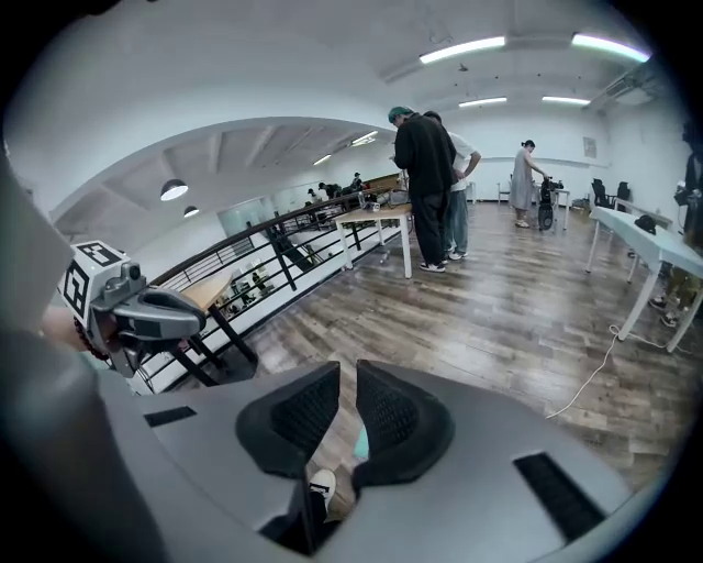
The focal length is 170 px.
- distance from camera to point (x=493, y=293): 1.2 meters.
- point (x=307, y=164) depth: 5.7 meters.
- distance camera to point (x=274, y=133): 3.7 meters.
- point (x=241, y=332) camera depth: 1.6 meters.
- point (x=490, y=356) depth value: 0.8 meters.
